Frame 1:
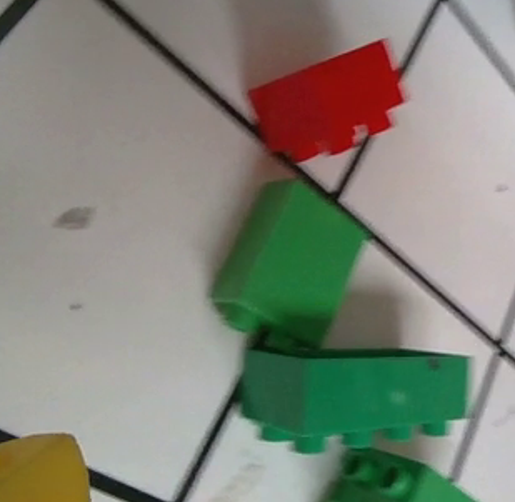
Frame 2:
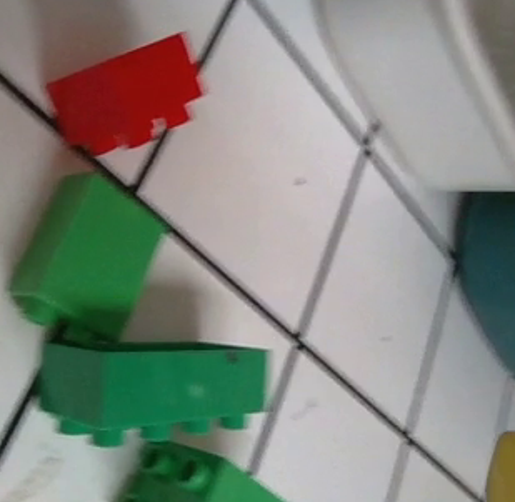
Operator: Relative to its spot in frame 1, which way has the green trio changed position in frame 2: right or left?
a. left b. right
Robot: a.
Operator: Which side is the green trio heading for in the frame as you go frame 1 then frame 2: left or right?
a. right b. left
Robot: b.
